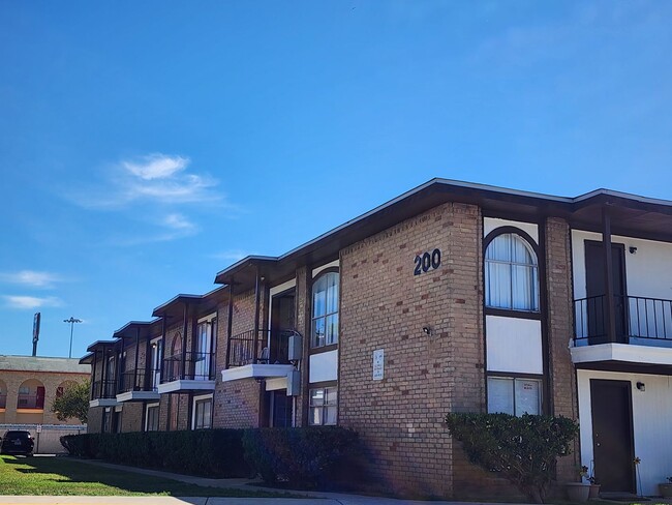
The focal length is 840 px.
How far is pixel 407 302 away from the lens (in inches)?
679

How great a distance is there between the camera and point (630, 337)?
17406 millimetres

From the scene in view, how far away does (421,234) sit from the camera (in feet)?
55.8

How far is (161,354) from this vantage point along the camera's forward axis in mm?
34656

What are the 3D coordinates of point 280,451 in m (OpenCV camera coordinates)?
(-1.14, 4.12, 17.41)

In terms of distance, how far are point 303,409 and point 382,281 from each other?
15.8 feet

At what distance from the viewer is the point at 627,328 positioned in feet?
56.2

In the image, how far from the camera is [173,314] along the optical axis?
32.2 meters

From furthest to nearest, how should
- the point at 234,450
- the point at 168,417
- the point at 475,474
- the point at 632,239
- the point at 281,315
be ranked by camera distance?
the point at 168,417, the point at 281,315, the point at 234,450, the point at 632,239, the point at 475,474

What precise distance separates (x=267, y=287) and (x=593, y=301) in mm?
10783

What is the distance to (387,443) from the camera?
17.2 metres

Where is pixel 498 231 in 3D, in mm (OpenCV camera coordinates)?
(3208, -418, 16578)

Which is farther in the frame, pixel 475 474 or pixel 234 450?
pixel 234 450

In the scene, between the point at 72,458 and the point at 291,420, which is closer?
the point at 291,420

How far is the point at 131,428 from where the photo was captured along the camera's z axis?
3903 centimetres

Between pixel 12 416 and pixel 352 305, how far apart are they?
56.8 m

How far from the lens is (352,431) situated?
1814 cm

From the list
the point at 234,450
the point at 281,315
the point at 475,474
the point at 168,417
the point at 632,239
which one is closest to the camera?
the point at 475,474

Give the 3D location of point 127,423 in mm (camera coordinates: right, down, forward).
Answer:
(-9896, 8128, 39969)

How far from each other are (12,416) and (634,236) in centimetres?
6153

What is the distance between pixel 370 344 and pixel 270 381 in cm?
599

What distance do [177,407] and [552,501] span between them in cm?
1990

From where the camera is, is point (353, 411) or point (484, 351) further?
point (353, 411)
